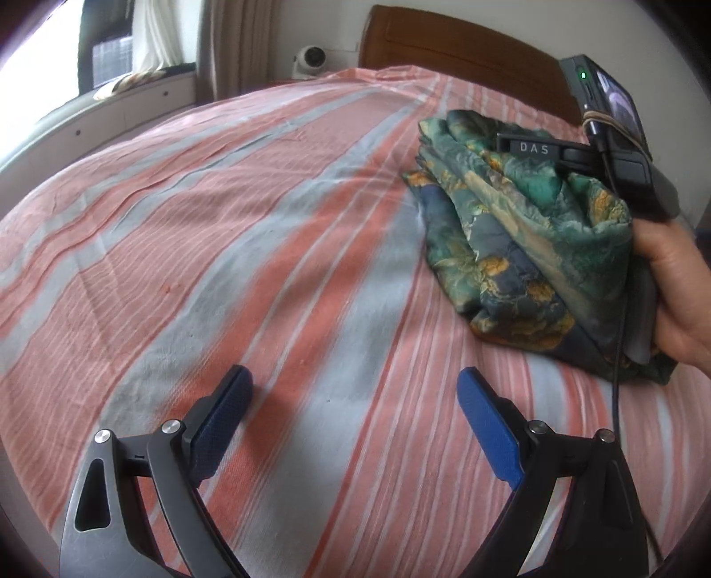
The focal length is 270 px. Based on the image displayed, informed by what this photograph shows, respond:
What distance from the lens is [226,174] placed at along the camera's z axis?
0.653 ft

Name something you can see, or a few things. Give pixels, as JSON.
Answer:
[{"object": "garment", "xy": [525, 240]}]

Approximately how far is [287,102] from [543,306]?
484 millimetres

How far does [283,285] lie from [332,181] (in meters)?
0.123

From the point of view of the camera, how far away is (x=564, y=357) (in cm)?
12.4

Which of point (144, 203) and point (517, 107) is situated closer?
point (144, 203)

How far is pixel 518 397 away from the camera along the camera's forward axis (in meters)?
0.108

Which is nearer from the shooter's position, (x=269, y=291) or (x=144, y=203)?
(x=269, y=291)

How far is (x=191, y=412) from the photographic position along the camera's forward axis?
6.8 cm

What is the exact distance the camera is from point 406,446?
91 mm

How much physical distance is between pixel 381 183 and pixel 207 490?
0.241 metres

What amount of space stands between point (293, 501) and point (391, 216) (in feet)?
0.593

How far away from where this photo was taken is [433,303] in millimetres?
139

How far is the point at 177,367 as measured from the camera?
0.311 feet

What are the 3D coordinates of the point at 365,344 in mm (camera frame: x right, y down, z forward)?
(6, 22, 119)

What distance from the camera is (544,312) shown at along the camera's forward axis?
0.394 feet

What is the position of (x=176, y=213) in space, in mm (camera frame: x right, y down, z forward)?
(-123, -56, 158)

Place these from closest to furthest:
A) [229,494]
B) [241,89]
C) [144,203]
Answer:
[229,494]
[144,203]
[241,89]
